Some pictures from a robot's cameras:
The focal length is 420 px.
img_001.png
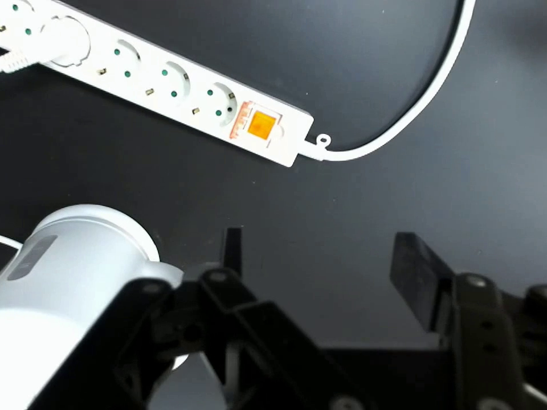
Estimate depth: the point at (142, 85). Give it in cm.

34.6

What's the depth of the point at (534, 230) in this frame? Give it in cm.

48.4

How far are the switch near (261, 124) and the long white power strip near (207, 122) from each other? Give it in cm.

4.7

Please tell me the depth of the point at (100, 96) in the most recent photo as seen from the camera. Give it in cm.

37.5

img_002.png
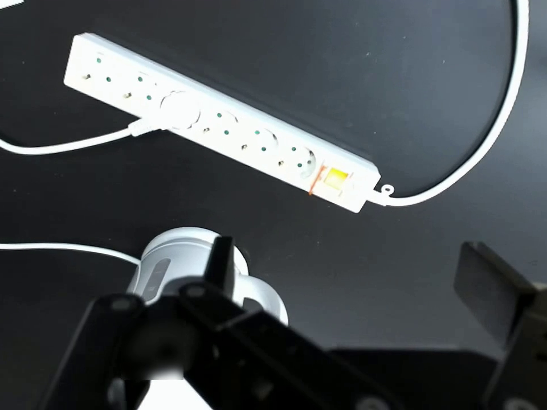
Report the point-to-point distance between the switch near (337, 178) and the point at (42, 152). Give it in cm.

29.2

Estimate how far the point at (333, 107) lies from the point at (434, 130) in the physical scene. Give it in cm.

11.1

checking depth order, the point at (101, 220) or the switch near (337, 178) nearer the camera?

switch near (337, 178)

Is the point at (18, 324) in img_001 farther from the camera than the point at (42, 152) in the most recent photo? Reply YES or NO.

NO

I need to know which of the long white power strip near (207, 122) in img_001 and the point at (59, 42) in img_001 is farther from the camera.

long white power strip near (207, 122) in img_001

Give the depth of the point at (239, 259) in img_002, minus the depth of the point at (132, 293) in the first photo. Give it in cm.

40.2

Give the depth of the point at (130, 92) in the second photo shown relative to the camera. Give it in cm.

41.7

